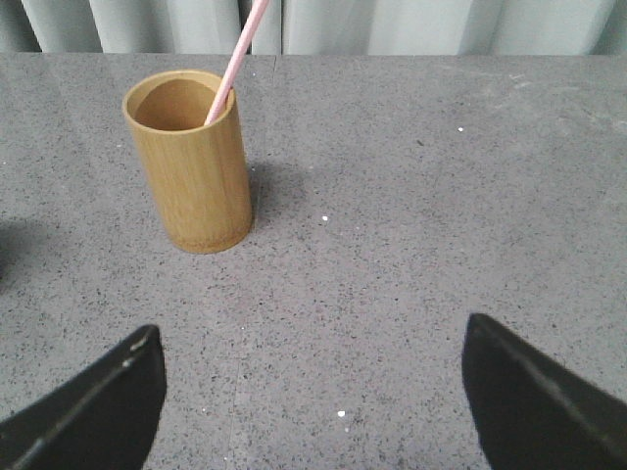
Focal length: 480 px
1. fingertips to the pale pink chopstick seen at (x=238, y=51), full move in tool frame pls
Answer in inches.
Move the gripper 2.2 inches to the left, 2.6 inches up and 10.2 inches forward.
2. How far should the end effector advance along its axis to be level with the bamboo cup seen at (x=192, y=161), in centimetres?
Close to 22.5 centimetres.
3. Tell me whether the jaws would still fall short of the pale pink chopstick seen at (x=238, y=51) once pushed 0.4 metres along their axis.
No.
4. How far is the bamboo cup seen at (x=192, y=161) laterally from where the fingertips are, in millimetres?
It comes to 85 millimetres to the left.
